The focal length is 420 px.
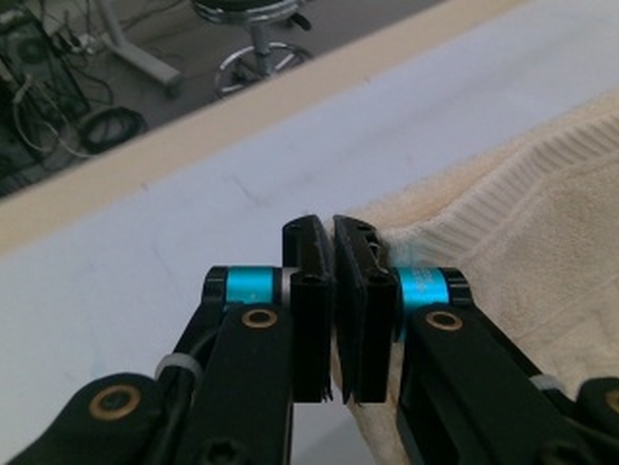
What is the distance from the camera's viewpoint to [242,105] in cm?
36.2

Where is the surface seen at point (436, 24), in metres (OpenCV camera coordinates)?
(0.122, -0.201, 0.411)

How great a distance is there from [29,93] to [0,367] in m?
1.343

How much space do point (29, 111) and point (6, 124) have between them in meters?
0.100

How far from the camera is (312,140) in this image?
1.025 ft

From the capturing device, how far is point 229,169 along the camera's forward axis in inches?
11.82

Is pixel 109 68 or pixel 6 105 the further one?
pixel 109 68

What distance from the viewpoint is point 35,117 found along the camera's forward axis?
4.226ft

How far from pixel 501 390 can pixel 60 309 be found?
255 millimetres

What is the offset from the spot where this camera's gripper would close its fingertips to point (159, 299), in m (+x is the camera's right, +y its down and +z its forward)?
(-0.091, 0.032, 0.127)

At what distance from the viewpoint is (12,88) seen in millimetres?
1246

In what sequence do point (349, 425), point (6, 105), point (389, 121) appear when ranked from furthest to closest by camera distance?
1. point (6, 105)
2. point (389, 121)
3. point (349, 425)

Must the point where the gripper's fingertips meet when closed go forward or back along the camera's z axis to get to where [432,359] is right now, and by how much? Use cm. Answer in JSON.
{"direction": "back", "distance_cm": 4.9}

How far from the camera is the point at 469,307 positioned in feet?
0.268

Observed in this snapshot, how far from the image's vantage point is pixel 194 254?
10.18 inches

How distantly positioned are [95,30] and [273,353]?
1996mm

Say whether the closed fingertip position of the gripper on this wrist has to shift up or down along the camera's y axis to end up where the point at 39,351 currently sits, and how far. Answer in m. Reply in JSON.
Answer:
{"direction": "down", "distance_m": 0.060}

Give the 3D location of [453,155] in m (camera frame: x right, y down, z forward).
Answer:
(0.098, -0.052, 0.292)

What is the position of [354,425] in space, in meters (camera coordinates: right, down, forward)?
(0.021, 0.089, 0.195)

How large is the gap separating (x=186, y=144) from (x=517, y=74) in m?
0.270

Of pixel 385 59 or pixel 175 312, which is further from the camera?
pixel 385 59

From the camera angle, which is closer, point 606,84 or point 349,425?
point 349,425

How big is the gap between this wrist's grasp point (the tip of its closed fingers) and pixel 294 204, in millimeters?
165

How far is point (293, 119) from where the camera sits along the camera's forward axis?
0.330m

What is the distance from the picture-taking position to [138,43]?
166.1 centimetres

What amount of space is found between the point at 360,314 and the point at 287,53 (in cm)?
140.3

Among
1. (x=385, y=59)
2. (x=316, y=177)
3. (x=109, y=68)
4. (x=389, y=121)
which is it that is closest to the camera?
(x=316, y=177)
